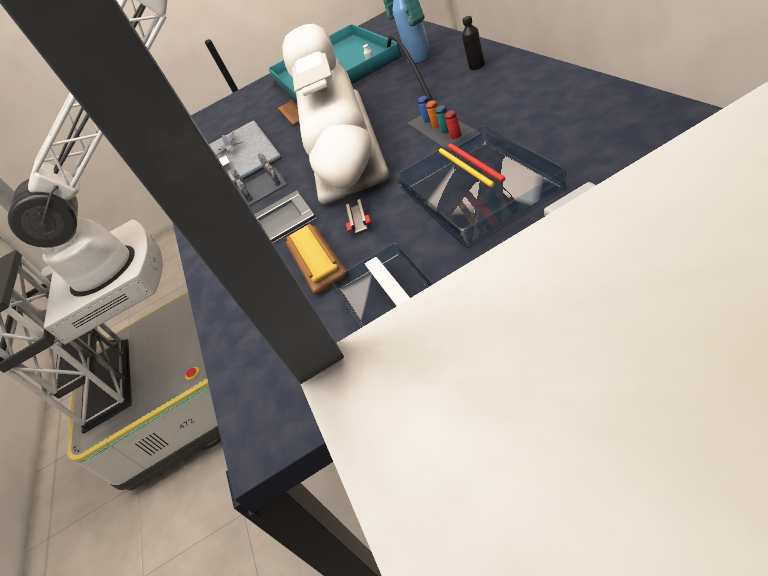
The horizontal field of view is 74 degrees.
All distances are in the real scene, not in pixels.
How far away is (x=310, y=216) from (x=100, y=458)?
1.04 metres

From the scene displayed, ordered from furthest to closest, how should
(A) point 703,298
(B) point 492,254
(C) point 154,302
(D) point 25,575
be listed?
(C) point 154,302
(D) point 25,575
(B) point 492,254
(A) point 703,298

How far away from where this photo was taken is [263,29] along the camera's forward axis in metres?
2.60

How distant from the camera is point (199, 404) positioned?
1.57 m

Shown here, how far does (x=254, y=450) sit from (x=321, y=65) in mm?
865

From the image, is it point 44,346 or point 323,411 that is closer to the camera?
point 323,411

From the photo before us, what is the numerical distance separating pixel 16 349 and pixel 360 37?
6.445 ft

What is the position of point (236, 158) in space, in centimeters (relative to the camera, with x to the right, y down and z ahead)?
(-42.5, -37.3, 146.7)

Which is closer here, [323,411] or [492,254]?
[323,411]

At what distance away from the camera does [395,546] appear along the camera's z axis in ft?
0.94

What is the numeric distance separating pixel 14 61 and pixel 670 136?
2.65m

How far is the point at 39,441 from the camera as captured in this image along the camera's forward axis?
2036 millimetres

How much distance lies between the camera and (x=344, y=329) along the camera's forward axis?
0.85 metres

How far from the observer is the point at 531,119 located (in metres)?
1.11

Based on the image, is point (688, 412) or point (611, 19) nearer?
point (688, 412)

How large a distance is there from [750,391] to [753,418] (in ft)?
0.06

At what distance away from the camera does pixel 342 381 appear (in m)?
0.38

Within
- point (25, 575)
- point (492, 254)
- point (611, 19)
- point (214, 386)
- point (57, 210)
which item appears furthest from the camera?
point (611, 19)

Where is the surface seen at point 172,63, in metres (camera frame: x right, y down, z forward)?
(-1.047, -1.111, 2.518)

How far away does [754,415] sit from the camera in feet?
0.89

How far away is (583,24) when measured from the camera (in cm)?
209.2

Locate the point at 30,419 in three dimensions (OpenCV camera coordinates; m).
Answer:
(-1.430, 0.532, 2.059)

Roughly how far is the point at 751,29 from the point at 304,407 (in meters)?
1.70
